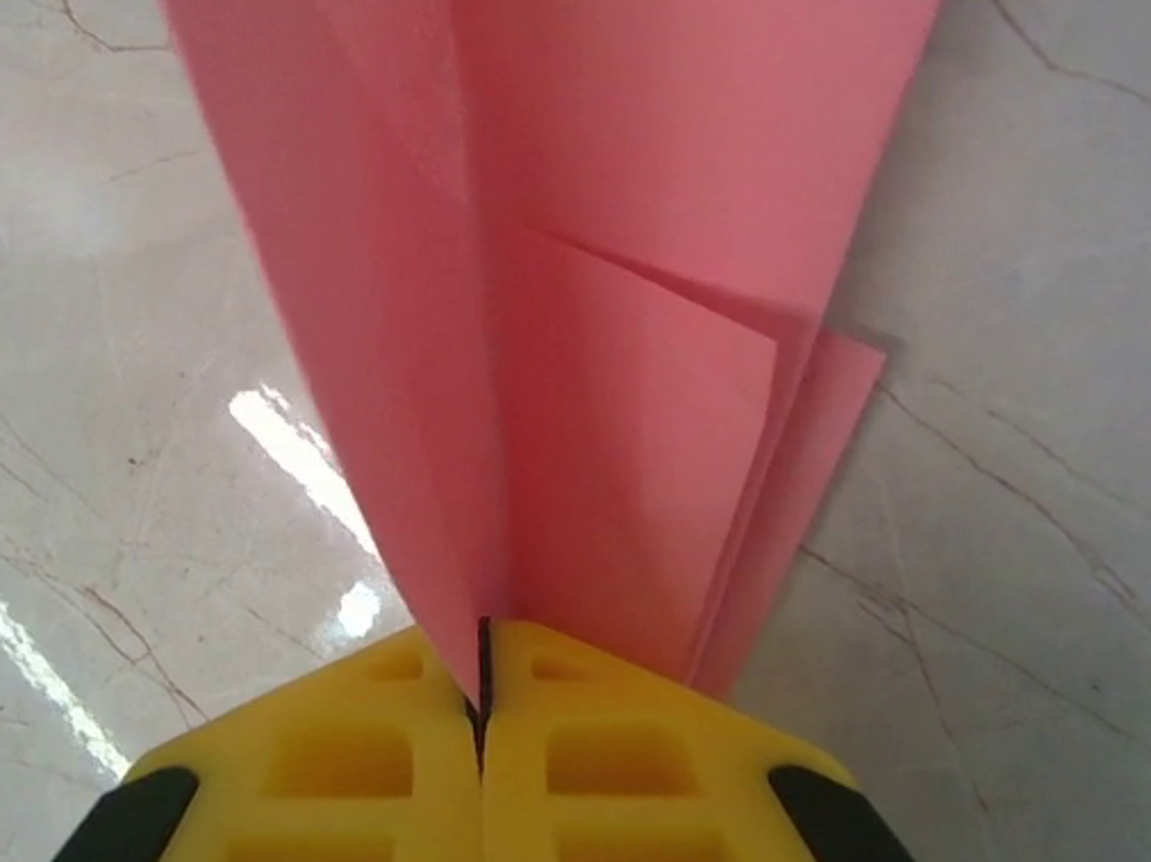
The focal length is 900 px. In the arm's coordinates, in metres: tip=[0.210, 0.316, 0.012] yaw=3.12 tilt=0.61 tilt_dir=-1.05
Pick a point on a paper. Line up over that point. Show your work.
Paper: pixel (606, 26)
Where the gripper would land: (493, 661)
Error right in the picture ~ 0.015 m
Error up in the picture ~ 0.067 m
Picture right, in the arm's axes = (cos(yaw), sin(yaw)) = (cos(3.12), sin(3.12)) = (-1.000, 0.022)
Picture up, in the arm's axes = (-sin(yaw), cos(yaw)) = (-0.022, -1.000)
Move = error right * picture right + error up * picture up = 0.015 * (-1.000, 0.022) + 0.067 * (-0.022, -1.000) = (-0.016, -0.067) m
Target = tip + move = (0.210, 0.316) + (-0.016, -0.067) = (0.194, 0.249) m
Length of the move = sqrt((-0.016)**2 + (-0.067)**2) = 0.069 m
Lined up already (within 0.02 m)? 0.069 >= 0.02, so no
